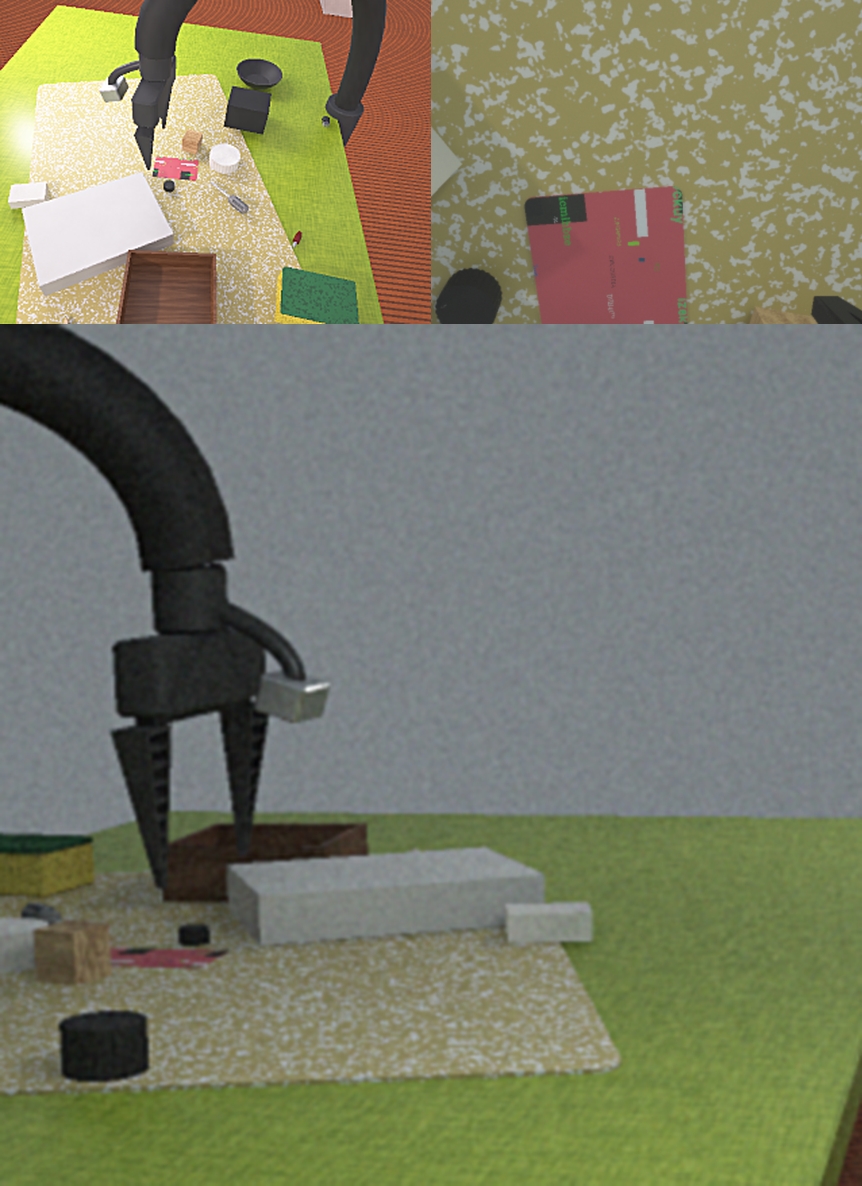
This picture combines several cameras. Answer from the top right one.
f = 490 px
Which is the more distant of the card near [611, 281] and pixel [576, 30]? The card near [611, 281].
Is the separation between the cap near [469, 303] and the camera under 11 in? Yes.
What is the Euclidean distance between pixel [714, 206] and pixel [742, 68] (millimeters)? 47 mm.
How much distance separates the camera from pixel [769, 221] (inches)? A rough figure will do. 7 in.
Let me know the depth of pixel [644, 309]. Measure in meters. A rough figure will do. 0.18 m.
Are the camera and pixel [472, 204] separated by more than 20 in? No.
